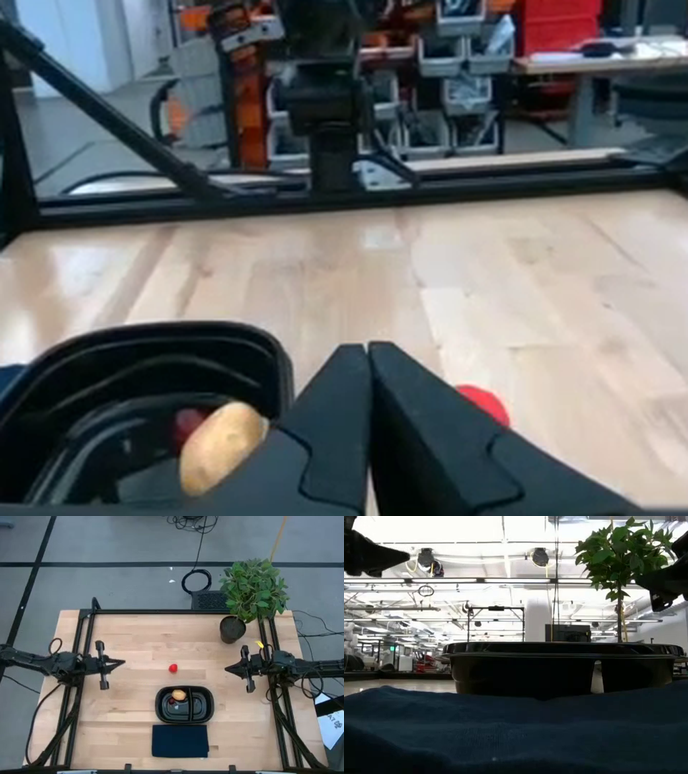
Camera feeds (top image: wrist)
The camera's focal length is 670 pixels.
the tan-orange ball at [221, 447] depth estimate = 12in.
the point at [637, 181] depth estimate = 29in.
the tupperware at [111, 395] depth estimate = 15in.
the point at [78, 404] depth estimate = 15in.
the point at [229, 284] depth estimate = 22in.
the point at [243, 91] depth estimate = 99in.
